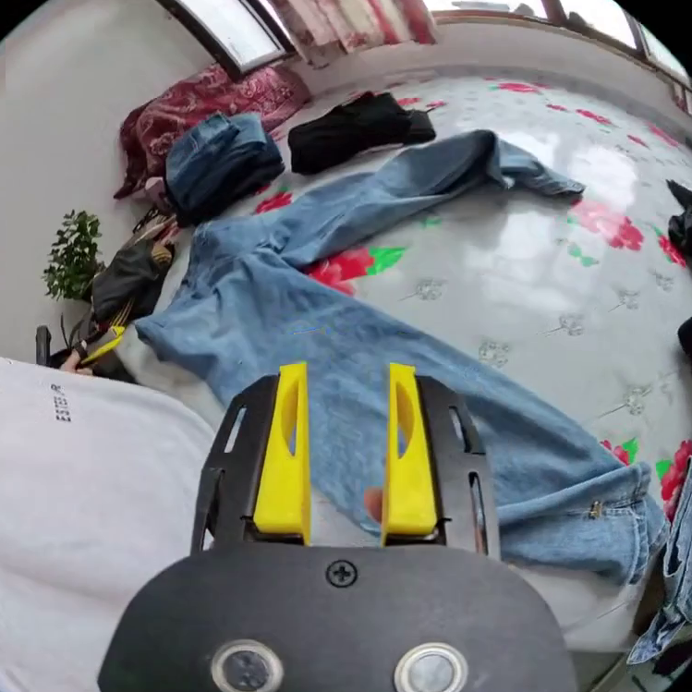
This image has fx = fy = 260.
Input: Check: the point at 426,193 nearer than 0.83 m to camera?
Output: yes
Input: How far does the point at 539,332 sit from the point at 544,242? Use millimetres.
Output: around 148 mm
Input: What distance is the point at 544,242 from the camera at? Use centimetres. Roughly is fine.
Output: around 28 cm
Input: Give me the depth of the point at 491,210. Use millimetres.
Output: around 334 mm
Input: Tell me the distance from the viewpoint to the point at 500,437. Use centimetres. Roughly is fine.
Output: around 20 cm
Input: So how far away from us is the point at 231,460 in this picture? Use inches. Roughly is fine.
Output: around 3 in
